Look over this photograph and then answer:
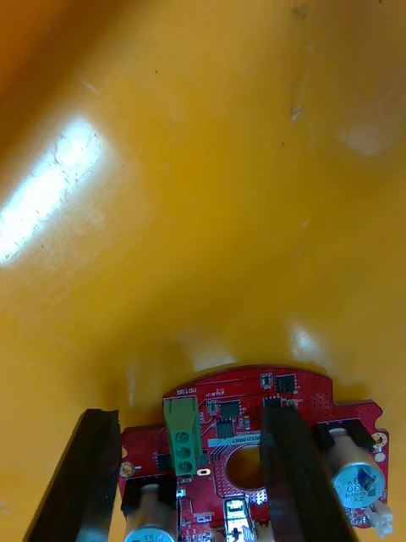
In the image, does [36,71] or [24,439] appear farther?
[24,439]

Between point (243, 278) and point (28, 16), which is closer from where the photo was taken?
point (28, 16)

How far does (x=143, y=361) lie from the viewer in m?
0.10

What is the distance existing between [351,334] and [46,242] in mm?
92

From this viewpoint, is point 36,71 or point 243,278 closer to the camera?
point 36,71

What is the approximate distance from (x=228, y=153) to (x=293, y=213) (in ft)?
0.08

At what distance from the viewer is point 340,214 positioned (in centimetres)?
8.7

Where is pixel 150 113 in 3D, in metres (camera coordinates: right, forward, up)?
(-0.010, 0.076, 0.034)

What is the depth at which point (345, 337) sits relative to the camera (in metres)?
0.10

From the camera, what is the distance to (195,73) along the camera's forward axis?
0.241 ft

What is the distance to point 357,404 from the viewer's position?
106 millimetres

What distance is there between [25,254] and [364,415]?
4.48 inches

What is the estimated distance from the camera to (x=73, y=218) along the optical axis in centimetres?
8.4

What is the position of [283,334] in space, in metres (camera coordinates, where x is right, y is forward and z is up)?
(0.027, 0.100, -0.021)

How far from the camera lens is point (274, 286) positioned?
9.4 cm

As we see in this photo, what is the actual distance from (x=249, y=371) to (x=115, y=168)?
7.0 centimetres

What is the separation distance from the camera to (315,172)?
0.08m
